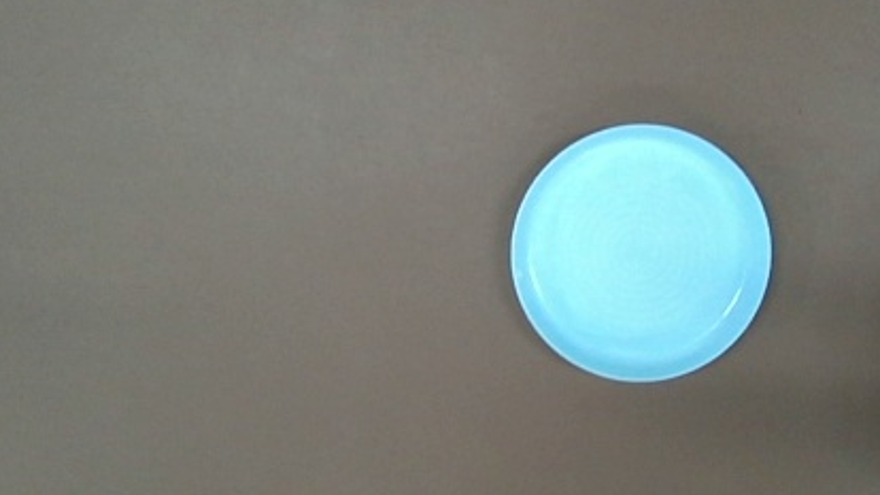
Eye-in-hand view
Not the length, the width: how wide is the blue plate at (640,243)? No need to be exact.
19 cm
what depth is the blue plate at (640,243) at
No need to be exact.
60 cm
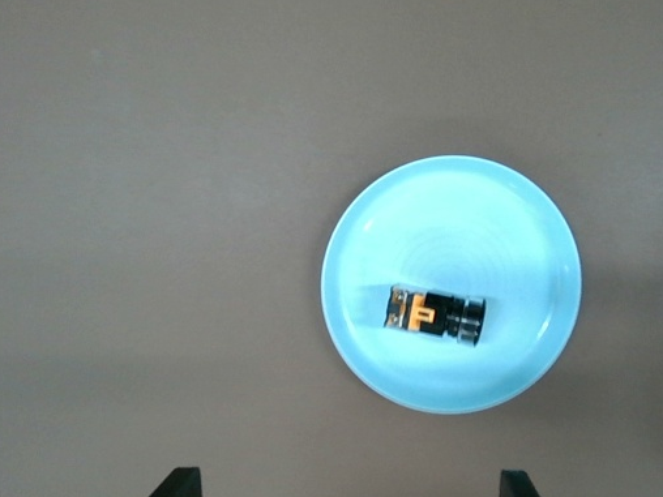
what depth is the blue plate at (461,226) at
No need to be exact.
37 cm
